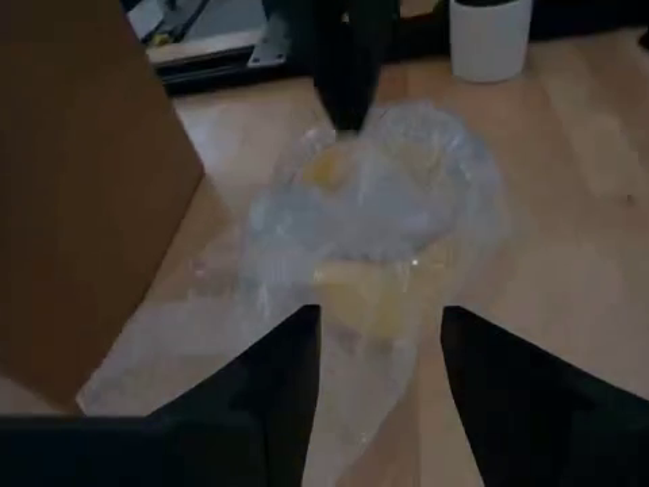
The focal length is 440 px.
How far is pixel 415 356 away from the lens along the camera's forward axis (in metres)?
0.26

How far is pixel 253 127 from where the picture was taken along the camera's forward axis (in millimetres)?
478

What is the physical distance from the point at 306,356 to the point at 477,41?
416mm

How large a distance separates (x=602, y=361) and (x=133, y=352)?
0.966 ft

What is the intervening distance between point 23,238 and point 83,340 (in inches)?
3.25

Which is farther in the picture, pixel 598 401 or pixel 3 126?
pixel 3 126

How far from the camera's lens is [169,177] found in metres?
0.37

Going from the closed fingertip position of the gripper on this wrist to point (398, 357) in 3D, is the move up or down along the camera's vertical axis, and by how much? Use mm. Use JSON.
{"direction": "down", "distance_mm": 47}

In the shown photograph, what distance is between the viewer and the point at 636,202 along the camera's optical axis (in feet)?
0.96

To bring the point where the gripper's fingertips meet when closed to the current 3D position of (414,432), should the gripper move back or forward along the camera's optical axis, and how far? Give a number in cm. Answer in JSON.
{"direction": "forward", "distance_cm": 11.7}

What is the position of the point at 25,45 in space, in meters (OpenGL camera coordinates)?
(-0.157, 0.104, -0.233)

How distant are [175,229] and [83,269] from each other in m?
0.11

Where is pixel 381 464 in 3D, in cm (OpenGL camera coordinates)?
(2.9, -11.2, -21.9)

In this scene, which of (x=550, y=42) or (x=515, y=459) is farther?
(x=550, y=42)

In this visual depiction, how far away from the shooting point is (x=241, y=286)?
1.074 feet

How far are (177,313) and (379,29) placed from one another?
0.24m

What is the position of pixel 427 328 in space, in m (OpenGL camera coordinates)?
(0.063, -0.051, -0.264)

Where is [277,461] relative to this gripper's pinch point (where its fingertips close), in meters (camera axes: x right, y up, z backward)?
(-0.021, -0.012, 0.045)

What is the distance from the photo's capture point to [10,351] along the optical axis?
0.23 meters

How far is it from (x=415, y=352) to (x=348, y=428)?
5.8 cm

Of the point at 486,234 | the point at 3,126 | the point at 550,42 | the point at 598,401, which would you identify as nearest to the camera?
the point at 598,401

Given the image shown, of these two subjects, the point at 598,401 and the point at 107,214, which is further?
the point at 107,214

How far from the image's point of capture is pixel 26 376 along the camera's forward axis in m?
0.24

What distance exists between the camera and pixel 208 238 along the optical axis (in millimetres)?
368

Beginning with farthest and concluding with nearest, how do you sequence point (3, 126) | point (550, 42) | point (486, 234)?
point (550, 42) → point (486, 234) → point (3, 126)

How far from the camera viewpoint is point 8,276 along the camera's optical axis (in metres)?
0.22

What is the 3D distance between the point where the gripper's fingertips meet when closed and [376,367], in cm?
15.6
